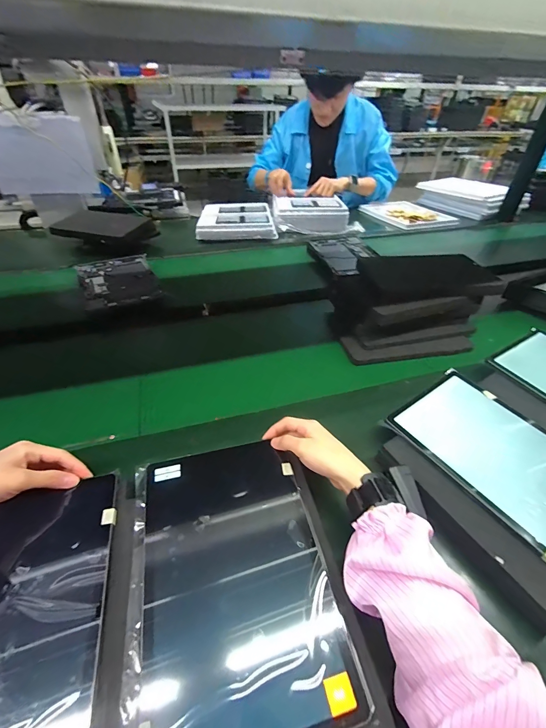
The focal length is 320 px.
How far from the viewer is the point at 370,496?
1.016 ft

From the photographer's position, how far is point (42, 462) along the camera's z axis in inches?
13.90

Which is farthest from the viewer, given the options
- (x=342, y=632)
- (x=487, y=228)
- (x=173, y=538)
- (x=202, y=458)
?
(x=487, y=228)

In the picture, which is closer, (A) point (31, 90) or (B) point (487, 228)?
(A) point (31, 90)

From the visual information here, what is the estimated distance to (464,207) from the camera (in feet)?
3.948

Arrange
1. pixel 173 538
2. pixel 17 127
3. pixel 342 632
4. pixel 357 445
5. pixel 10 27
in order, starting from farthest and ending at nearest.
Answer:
pixel 17 127 > pixel 10 27 > pixel 357 445 > pixel 173 538 > pixel 342 632

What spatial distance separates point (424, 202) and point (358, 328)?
3.317 ft

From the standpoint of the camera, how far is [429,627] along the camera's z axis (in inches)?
9.45

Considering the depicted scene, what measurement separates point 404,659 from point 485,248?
1366 mm

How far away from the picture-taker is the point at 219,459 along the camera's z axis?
395 mm

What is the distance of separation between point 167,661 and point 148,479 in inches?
6.47

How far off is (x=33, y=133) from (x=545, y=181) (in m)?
1.764

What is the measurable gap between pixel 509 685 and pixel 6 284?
107.4 centimetres

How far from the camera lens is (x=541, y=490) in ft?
1.238

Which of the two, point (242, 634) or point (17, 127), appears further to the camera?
point (17, 127)

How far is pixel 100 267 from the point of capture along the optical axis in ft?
2.652

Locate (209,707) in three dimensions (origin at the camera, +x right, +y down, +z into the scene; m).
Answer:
(-0.049, 0.265, 0.247)

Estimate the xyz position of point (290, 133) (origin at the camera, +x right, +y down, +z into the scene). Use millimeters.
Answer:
(69, -905, 1255)

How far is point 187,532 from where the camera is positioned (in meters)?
0.336

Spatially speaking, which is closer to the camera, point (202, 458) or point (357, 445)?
point (202, 458)

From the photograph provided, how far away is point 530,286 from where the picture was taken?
73.7 centimetres

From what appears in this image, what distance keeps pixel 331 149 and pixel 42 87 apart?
3.137 feet

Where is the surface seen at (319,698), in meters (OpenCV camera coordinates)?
(0.036, 0.260, 0.249)
